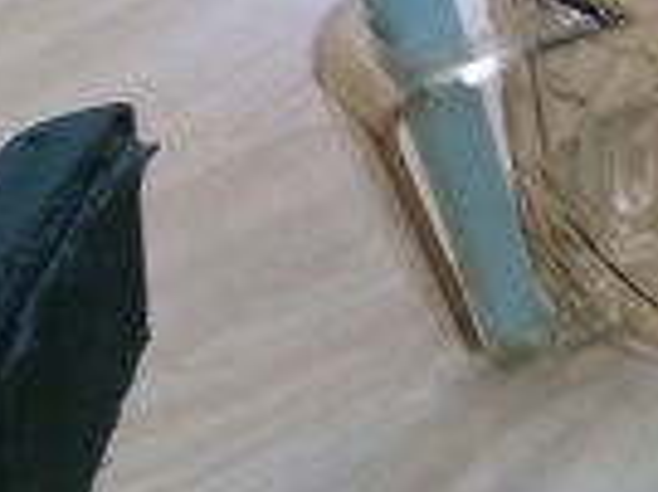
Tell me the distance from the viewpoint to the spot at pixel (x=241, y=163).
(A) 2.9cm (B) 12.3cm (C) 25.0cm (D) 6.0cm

(C)

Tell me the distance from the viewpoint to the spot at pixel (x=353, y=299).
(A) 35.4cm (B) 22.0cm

(B)

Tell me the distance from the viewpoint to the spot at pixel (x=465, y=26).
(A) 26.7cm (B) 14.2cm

(B)

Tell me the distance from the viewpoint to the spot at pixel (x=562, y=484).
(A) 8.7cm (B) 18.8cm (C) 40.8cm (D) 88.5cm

(B)

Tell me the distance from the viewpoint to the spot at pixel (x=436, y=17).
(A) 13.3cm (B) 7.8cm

(A)

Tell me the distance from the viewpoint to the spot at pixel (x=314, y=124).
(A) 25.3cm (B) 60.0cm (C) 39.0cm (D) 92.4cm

(A)

